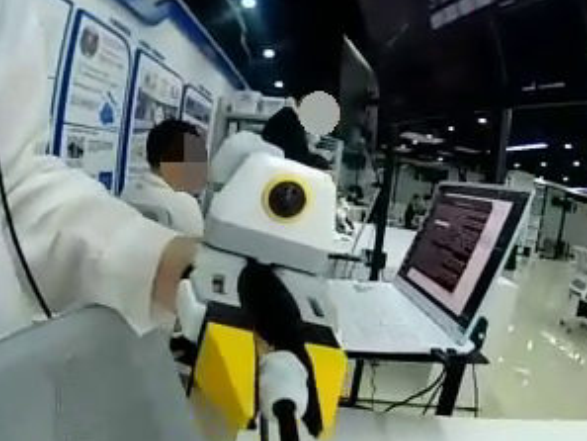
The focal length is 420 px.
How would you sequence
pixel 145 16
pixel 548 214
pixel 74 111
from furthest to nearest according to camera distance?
pixel 548 214
pixel 145 16
pixel 74 111

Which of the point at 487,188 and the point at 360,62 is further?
the point at 360,62

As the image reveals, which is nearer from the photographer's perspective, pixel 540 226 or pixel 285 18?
pixel 285 18

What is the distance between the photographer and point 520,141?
4.632 metres

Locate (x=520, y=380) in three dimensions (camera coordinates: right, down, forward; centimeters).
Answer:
(152.9, 101.0, 232.7)

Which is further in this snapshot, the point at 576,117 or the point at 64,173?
the point at 576,117

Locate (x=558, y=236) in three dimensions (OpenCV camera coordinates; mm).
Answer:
(3413, 67, 4619)

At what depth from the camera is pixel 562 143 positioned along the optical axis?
4.464m

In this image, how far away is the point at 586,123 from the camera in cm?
411.3

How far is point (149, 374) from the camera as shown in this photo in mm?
364

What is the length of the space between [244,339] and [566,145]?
18.597 ft

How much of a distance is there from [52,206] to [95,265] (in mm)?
70

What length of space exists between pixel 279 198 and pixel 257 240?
0.028 meters

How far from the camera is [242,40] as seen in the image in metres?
4.150

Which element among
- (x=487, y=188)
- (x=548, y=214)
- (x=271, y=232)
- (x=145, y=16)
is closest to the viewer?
(x=271, y=232)

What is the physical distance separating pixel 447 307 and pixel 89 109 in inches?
86.76

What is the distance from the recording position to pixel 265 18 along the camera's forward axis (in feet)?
12.429

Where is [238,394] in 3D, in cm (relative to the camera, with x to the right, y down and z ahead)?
(-2.4, 7.4, 16.6)

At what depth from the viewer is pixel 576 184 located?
468.9 cm

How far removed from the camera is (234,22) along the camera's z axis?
3.726 m

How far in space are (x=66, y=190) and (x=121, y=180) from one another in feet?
7.766

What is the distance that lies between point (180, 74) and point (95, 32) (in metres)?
1.229

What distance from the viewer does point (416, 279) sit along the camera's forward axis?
0.751 metres
